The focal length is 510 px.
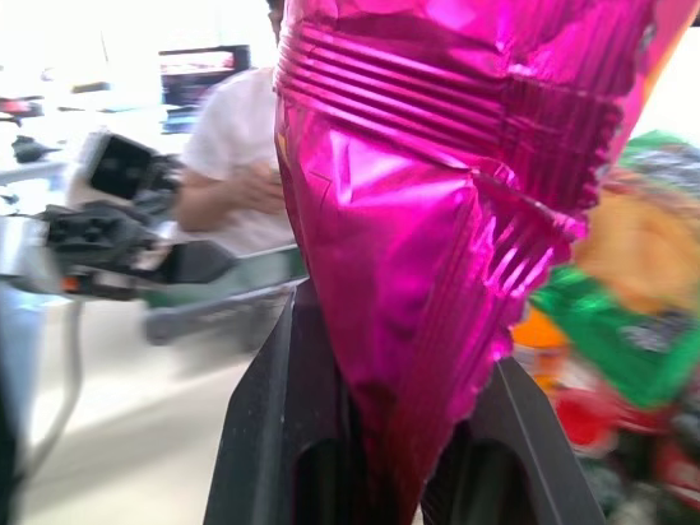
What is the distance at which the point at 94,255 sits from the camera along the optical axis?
32.4cm

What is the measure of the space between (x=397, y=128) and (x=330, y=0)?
21mm

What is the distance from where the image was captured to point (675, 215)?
0.752ft

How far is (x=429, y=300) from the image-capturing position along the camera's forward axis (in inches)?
2.43

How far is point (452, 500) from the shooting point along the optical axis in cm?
6.6

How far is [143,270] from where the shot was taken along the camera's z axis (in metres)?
0.34

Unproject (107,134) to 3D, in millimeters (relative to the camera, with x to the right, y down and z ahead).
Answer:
(-165, -87, 332)

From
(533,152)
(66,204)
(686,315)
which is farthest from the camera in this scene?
(66,204)

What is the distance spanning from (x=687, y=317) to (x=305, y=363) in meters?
0.20

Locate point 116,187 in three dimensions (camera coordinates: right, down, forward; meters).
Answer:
(-0.161, -0.052, 0.339)

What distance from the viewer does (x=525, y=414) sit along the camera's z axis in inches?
2.60

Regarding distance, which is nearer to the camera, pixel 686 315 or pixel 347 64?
pixel 347 64

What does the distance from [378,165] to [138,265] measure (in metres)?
0.31

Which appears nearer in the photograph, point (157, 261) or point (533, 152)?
point (533, 152)

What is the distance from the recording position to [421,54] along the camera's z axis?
0.201ft

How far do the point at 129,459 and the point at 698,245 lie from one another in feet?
1.39

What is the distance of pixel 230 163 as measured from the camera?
2.998ft

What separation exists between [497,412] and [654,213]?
207 mm

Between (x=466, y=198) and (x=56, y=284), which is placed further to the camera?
(x=56, y=284)

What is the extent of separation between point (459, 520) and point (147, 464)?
1.349ft

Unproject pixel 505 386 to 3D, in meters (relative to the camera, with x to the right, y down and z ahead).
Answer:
(0.021, 0.016, 0.068)

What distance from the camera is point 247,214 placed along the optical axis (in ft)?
2.97

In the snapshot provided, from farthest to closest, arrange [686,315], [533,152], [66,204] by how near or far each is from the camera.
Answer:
1. [66,204]
2. [686,315]
3. [533,152]
